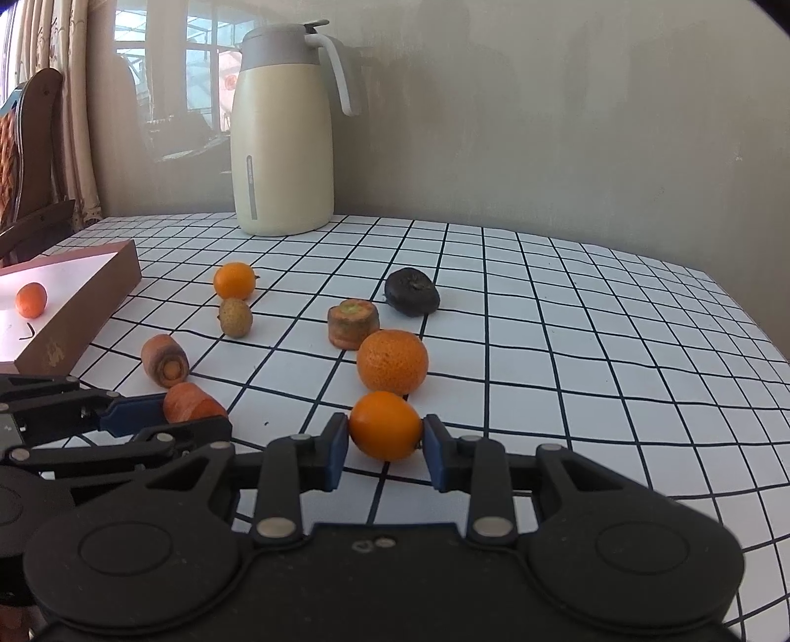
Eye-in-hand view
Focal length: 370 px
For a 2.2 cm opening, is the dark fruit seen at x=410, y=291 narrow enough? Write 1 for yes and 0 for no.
0
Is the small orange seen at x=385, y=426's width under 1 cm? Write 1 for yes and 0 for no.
0
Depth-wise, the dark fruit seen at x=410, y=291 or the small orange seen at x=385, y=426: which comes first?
the small orange
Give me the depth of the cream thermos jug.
36.2 cm
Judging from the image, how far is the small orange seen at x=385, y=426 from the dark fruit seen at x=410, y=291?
15.5 cm
